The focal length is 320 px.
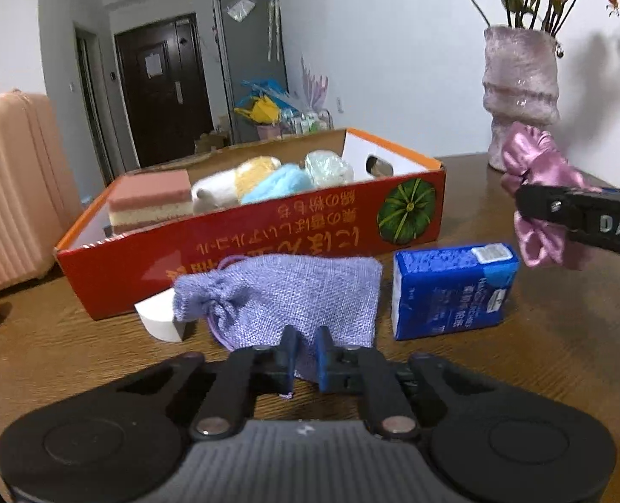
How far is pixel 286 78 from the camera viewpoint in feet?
8.435

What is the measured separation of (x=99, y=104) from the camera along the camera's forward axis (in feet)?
9.235

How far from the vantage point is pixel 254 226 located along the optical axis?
225 millimetres

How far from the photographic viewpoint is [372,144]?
14.59 inches

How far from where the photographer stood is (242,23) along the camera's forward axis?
220.6 centimetres

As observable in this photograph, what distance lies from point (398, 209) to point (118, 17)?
492.1 cm

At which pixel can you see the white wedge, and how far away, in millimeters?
(157, 317), 196 millimeters

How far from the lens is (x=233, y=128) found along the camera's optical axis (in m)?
2.720

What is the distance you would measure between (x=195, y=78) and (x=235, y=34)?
6.146 ft

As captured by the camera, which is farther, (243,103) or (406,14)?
(243,103)

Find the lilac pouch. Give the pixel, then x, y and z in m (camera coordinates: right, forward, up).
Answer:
(291,300), at (-0.009, 0.156, -0.024)

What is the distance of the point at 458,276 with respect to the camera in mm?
157

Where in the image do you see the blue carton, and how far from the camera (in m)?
(449, 293), 0.163 m

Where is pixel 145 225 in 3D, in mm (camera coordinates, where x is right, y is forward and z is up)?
(-129, 227, 21)

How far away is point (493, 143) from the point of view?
45.4 cm

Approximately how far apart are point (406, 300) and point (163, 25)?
4.834 meters

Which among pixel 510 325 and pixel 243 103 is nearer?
pixel 510 325

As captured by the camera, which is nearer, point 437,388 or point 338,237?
point 437,388

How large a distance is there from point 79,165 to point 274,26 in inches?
83.63

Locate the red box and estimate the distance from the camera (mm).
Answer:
[265, 242], 234 mm

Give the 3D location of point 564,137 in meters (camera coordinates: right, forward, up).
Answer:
(0.539, 0.480, 0.242)
